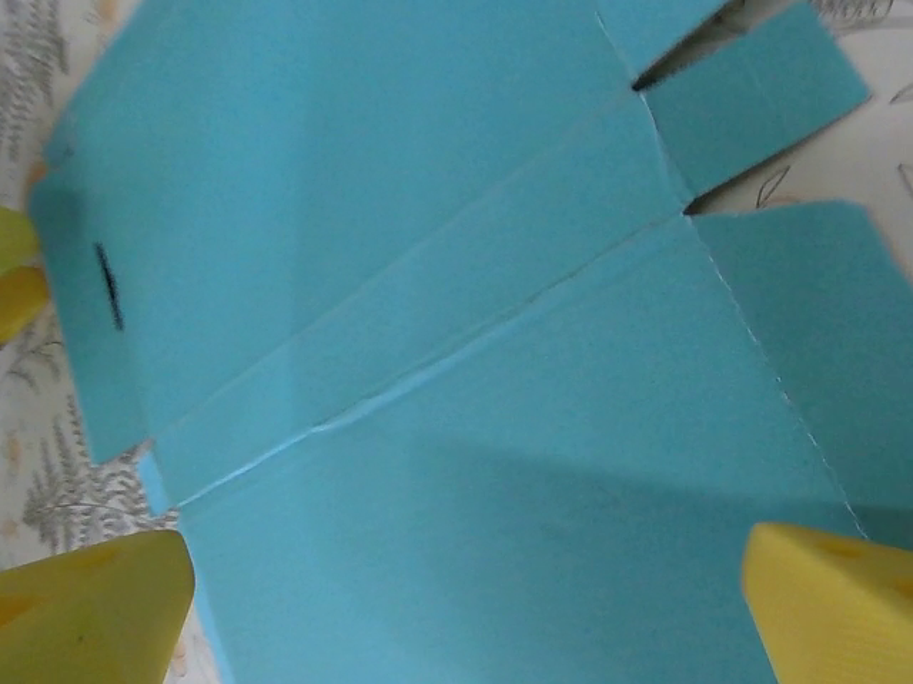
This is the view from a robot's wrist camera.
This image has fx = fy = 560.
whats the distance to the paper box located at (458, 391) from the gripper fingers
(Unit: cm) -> 5.5
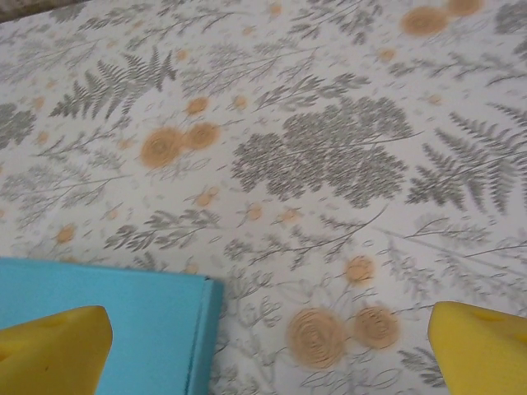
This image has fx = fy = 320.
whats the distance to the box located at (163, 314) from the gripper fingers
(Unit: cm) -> 15.0
